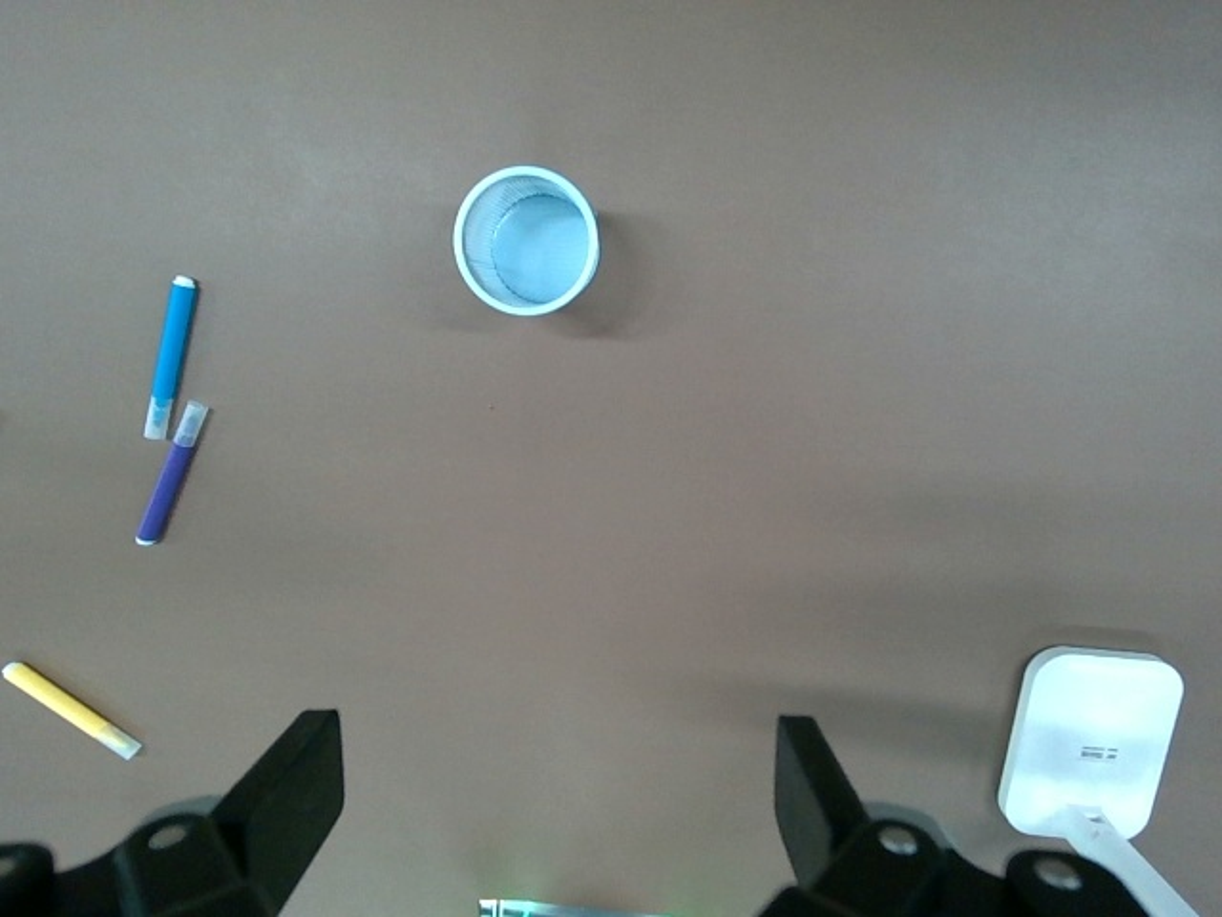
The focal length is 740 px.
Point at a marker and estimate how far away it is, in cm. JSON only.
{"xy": [180, 306], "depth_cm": 57.1}
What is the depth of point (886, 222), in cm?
53.8
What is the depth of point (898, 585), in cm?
59.7
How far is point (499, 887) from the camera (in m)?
0.679
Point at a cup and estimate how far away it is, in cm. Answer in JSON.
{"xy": [524, 228], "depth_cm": 54.7}
